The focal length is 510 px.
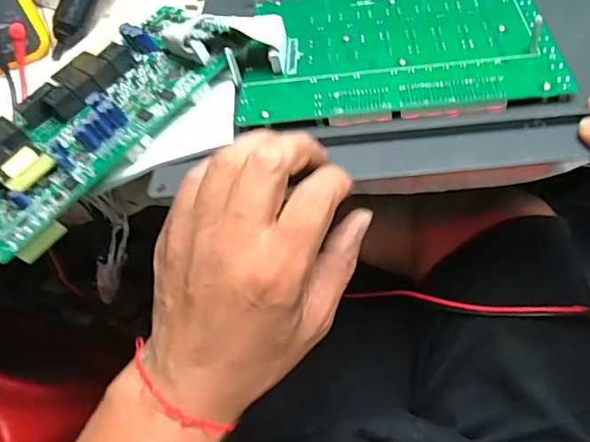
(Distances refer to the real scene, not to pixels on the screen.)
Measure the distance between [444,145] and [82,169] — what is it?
0.844 ft

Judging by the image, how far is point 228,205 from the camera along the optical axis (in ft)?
0.79

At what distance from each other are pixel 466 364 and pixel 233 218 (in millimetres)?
265

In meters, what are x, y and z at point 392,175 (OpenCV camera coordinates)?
(0.080, -0.038, 0.407)

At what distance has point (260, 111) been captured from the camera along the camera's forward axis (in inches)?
12.16

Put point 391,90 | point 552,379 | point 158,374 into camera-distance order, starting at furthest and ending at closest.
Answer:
point 552,379, point 391,90, point 158,374

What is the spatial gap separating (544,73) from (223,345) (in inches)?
9.34

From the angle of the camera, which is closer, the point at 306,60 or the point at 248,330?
the point at 248,330

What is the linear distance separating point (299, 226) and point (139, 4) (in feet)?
0.96

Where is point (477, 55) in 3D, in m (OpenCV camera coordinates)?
(0.117, -0.106, 0.307)

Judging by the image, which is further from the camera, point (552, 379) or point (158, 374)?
point (552, 379)

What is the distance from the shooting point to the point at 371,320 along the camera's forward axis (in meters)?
0.48

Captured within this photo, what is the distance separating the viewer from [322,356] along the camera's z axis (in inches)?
18.67

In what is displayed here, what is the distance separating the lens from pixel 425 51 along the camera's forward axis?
1.045ft

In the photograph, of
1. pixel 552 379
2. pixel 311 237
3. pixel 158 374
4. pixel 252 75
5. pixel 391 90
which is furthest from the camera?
pixel 552 379

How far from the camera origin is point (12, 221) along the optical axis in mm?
303

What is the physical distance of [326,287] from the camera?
10.69 inches

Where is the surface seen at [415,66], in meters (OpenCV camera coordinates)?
(0.077, -0.099, 0.310)

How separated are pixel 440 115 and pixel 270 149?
0.403ft

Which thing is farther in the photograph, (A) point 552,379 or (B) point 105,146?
(A) point 552,379

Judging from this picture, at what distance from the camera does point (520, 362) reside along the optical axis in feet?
1.23

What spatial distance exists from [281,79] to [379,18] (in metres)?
0.09

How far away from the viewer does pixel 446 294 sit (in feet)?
1.39
